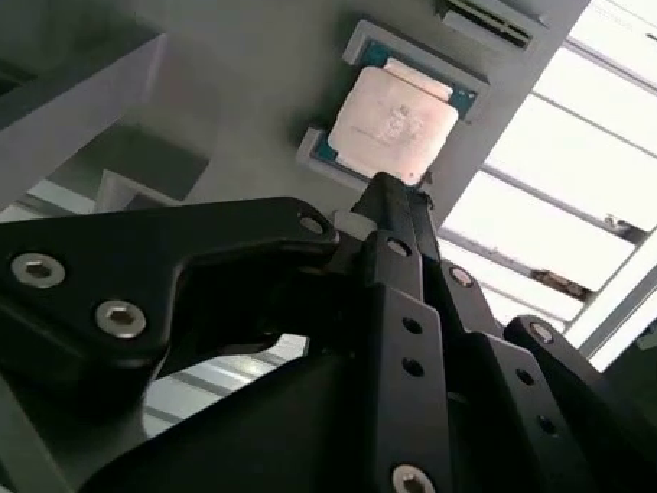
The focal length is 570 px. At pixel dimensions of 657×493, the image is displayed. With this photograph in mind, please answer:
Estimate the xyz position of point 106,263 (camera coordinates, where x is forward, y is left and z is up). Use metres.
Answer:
(0.080, 0.030, -0.002)

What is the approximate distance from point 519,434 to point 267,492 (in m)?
0.036

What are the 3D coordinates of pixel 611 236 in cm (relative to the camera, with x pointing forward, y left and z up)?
(26.6, -13.5, 0.5)

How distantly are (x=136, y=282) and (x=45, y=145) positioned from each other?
0.366 ft

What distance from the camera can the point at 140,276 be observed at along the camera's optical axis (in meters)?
0.080

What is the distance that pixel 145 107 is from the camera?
0.250 metres

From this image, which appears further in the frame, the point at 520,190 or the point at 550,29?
the point at 520,190

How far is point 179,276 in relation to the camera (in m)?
0.086

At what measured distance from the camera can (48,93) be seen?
0.167m

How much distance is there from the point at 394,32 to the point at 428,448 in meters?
0.187

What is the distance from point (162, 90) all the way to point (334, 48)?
3.00 inches

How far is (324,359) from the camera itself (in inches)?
3.50

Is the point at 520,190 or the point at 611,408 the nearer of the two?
the point at 611,408

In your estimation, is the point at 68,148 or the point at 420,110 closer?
the point at 68,148

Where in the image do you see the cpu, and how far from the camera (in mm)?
(394,123), 226 mm

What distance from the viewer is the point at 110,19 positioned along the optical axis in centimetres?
23.2

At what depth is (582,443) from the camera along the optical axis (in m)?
0.097

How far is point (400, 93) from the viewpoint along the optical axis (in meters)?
0.220
